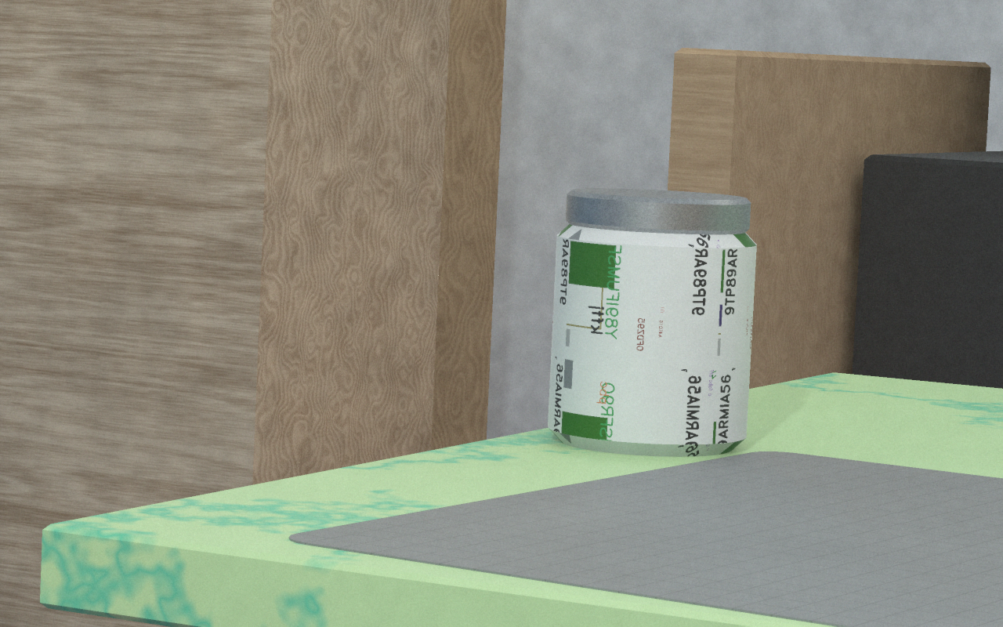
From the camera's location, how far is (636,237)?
132.4cm

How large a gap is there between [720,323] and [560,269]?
2.90 inches

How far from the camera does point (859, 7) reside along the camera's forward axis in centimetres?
400.5

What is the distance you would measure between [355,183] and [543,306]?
1.27 metres

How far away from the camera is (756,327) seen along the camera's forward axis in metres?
2.24

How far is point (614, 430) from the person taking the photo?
1329 mm

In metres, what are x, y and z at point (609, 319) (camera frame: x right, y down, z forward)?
(0.045, 0.002, 1.327)

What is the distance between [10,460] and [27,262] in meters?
0.17

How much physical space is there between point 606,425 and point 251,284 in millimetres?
1176

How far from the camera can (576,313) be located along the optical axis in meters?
1.34

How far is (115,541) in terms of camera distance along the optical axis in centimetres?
106.4

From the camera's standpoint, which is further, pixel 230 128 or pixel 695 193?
pixel 230 128

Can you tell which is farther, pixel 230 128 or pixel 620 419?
pixel 230 128

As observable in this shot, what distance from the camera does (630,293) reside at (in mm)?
1323

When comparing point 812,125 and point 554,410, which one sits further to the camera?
point 812,125

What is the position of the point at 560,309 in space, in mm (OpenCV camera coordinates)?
(25, -2, 1350)

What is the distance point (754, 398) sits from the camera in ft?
5.17
